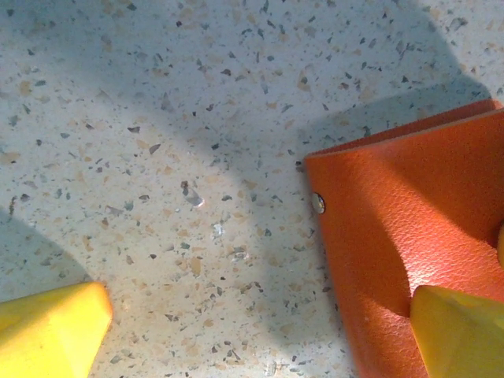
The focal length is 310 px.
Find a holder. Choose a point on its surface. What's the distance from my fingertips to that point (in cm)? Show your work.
Where the fingertips would meet: pixel (256, 301), depth: about 9.3 cm
Holder: pixel (409, 228), depth: about 8.6 cm
Ahead = object depth - fingertip depth = 8.6 - 9.3 = -0.7 cm
Right of the fingertips: about 4.3 cm
Down from the fingertips: about -2.3 cm
Distance = sqrt(ahead^2 + right^2 + down^2) = sqrt((-0.7)^2 + 4.3^2 + (-2.3)^2) = 4.9 cm
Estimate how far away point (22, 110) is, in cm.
8.2
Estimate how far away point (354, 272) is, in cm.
8.9
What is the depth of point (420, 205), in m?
0.086
